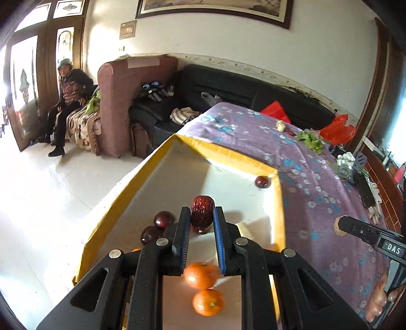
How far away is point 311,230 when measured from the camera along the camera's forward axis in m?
0.238

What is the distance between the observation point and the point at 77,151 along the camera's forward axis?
4.333 ft

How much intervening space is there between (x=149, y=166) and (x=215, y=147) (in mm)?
133

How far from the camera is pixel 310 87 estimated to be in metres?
1.198

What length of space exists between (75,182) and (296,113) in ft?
7.048

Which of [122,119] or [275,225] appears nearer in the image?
[275,225]

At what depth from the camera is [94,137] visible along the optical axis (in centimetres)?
120.9

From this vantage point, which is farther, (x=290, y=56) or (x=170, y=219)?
(x=290, y=56)

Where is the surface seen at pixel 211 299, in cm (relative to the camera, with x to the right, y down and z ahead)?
(0.9, 13.1, 11.9)

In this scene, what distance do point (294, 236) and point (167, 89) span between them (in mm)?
1549

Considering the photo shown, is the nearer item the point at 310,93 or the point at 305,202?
the point at 305,202

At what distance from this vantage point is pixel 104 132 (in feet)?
3.801

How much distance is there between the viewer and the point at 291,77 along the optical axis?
4.048 ft

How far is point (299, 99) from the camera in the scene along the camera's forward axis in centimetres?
118.8

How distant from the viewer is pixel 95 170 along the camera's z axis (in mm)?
1199

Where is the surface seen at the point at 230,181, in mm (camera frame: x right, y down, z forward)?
(53, 21, 295)

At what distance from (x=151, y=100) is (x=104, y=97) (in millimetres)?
400

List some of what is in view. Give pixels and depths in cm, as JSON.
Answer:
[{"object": "wrinkly red date", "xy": [202, 212], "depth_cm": 12.3}]
